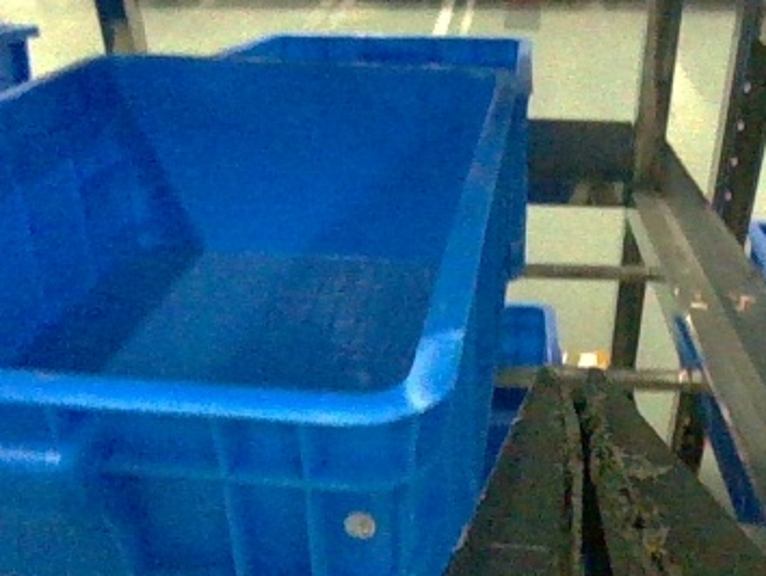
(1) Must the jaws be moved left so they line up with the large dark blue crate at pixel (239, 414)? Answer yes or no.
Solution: yes
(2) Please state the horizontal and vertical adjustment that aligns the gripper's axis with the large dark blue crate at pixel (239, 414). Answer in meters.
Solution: left 0.077 m; down 0.087 m
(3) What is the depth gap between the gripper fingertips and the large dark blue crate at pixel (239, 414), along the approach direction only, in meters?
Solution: around 0.116 m
